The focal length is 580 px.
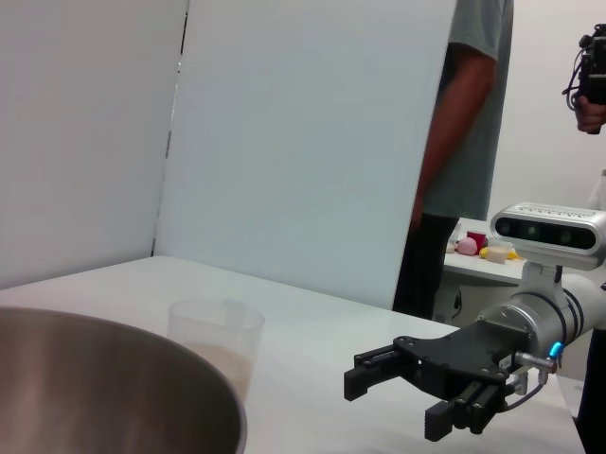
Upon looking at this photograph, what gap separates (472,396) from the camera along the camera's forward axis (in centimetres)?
33.3

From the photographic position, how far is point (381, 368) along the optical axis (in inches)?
15.02

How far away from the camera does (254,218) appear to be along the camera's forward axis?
0.868 metres

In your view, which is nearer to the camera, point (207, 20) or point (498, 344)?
point (498, 344)

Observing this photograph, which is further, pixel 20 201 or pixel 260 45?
pixel 260 45

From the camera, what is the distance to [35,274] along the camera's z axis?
68.3cm

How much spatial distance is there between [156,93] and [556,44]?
172.7 centimetres

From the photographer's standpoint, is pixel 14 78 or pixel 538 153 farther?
pixel 538 153

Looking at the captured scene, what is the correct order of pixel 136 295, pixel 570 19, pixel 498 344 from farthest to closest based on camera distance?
pixel 570 19, pixel 136 295, pixel 498 344

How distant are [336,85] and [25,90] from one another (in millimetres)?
403

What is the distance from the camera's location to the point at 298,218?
846 millimetres

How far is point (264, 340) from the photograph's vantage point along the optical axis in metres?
0.606

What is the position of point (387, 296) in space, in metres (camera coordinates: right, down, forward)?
(0.129, 0.095, 0.814)

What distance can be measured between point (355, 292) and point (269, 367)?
0.313 meters

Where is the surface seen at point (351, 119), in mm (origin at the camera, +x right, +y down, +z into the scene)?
(78, -155, 812)

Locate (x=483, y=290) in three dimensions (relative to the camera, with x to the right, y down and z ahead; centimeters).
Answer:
(55.2, 18.2, 171.3)

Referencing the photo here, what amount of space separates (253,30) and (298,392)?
0.564 metres

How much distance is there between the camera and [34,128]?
630 mm

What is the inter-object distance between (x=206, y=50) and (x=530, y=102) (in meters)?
1.584

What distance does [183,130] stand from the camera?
896 millimetres

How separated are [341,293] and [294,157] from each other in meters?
0.210

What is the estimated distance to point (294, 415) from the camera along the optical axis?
44.9 cm

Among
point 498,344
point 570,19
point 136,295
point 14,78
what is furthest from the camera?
point 570,19
